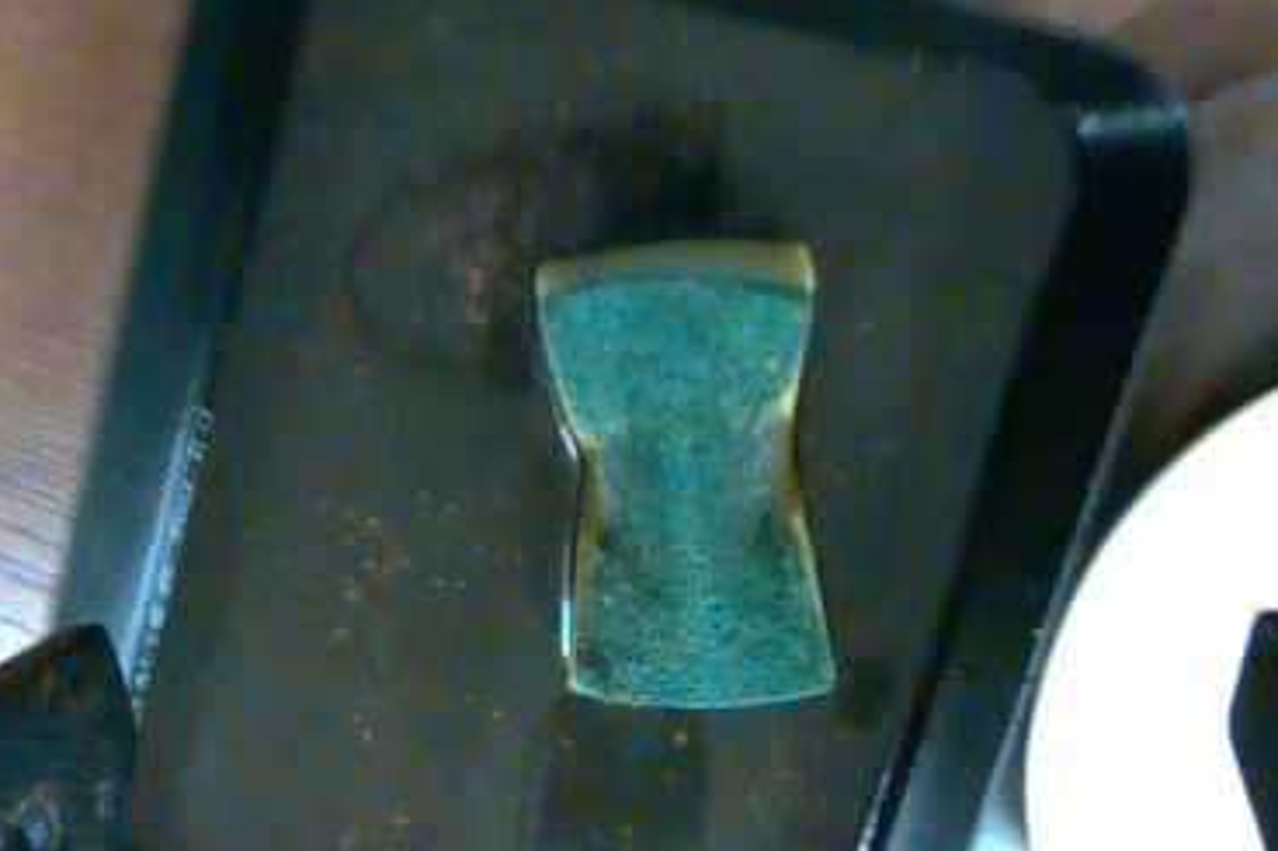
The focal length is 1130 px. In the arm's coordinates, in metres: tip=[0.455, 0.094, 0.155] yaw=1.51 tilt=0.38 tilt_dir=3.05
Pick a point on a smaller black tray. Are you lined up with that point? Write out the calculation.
Smaller black tray: at (515, 74)
Where the gripper would land: (678, 400)
Error right in the image: about -0.036 m
Error up in the image: about 0.066 m
Image right, in the arm's axes = (cos(yaw), sin(yaw)) = (cos(1.51), sin(1.51)) = (0.061, 0.998)
Image up, in the arm's axes = (-sin(yaw), cos(yaw)) = (-0.998, 0.061)
Move = error right * image right + error up * image up = -0.036 * (0.061, 0.998) + 0.066 * (-0.998, 0.061) = (-0.068, -0.032) m
Target = tip + move = (0.455, 0.094) + (-0.068, -0.032) = (0.387, 0.062) m
Distance to move = sqrt((-0.068)^2 + (-0.032)^2) = 0.075 m
Lined up (within 0.02 m)? 0.075 >= 0.02, so no
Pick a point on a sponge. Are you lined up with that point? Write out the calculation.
Sponge: at (675, 321)
Where the gripper would land: (678, 400)
Error right in the image: about -0.001 m
Error up in the image: about 0.016 m
Image right, in the arm's axes = (cos(yaw), sin(yaw)) = (cos(1.51), sin(1.51)) = (0.061, 0.998)
Image up, in the arm's axes = (-sin(yaw), cos(yaw)) = (-0.998, 0.061)
Move = error right * image right + error up * image up = -0.001 * (0.061, 0.998) + 0.016 * (-0.998, 0.061) = (-0.016, 0.000) m
Target = tip + move = (0.455, 0.094) + (-0.016, 0.000) = (0.439, 0.094) m
Distance to move = sqrt((-0.016)^2 + 0.000^2) = 0.016 m
Lined up (within 0.02 m)? 0.016 < 0.02, so yes
